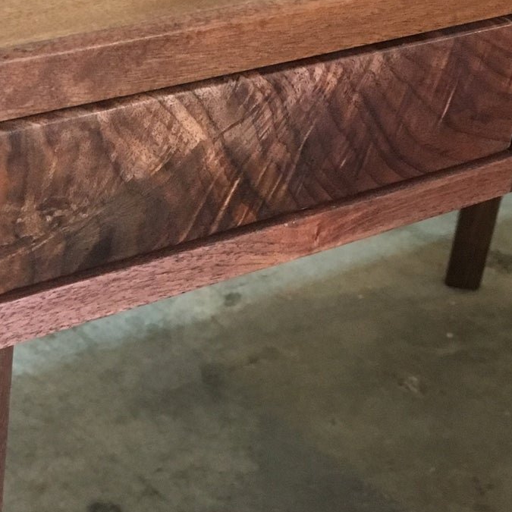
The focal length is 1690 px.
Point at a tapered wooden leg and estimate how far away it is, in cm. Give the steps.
Position in the image: (471, 245)
Edge pixels: (459, 289), (485, 201)
Apparent size = sqrt((485 - 459)^2 + (289 - 201)^2) = 92 px
Physical size: about 12.9 cm
Distance from the camera = focal length * physical size / apparent size = 1690 * 12.9 / 92 = 237.0 cm
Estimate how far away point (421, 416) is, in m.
2.186
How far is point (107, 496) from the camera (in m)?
2.063
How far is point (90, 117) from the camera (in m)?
1.330
